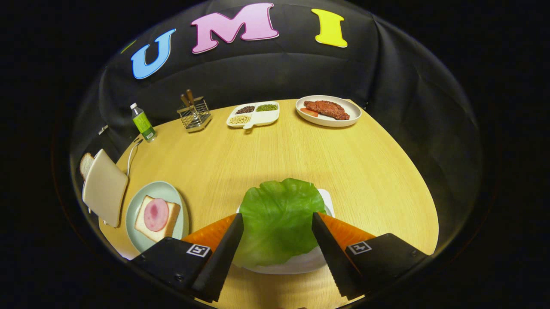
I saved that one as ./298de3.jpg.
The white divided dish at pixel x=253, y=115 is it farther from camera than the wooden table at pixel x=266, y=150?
Yes.

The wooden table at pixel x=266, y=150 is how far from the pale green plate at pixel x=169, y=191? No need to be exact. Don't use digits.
Two hundred thirty-four millimetres.

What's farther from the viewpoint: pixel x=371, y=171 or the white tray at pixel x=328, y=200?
Pixel x=371, y=171.

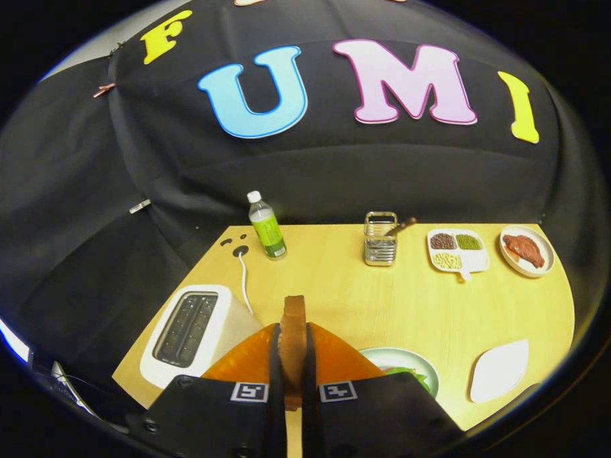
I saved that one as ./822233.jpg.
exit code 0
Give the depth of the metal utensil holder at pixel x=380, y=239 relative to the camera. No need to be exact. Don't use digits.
Four hundred seventy-one millimetres.

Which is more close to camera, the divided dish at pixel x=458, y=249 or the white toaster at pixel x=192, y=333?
The white toaster.

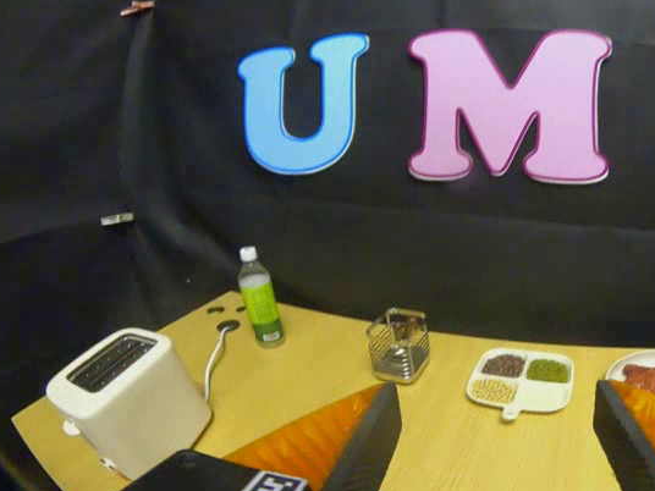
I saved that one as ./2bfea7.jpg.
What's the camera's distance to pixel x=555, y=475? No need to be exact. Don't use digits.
Three hundred fifty-two millimetres.

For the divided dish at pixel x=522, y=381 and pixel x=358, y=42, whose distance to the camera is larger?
Pixel x=358, y=42.

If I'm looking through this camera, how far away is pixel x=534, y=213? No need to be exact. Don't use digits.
Six hundred forty-six millimetres.

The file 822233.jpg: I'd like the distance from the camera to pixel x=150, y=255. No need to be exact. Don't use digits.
Seven hundred seventy-seven millimetres.

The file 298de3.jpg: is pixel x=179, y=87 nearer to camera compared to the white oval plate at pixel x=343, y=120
No.

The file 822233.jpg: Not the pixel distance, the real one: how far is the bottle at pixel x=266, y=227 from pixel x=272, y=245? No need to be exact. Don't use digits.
Sixty-six millimetres.

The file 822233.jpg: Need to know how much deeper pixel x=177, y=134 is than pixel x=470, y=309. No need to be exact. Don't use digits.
Three hundred eleven millimetres.

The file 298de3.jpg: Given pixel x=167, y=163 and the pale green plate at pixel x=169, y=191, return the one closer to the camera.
The pale green plate at pixel x=169, y=191.

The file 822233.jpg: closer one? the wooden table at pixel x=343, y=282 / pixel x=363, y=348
Pixel x=363, y=348.

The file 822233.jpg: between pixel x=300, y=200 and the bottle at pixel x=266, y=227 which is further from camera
Pixel x=300, y=200.

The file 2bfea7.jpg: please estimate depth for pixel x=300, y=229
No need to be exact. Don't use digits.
Nine hundred twenty-one millimetres.

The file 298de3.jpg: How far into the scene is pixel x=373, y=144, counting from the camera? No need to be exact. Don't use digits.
Two hundred eighty-nine millimetres.

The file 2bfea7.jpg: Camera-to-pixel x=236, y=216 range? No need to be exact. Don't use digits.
One thousand eighteen millimetres.

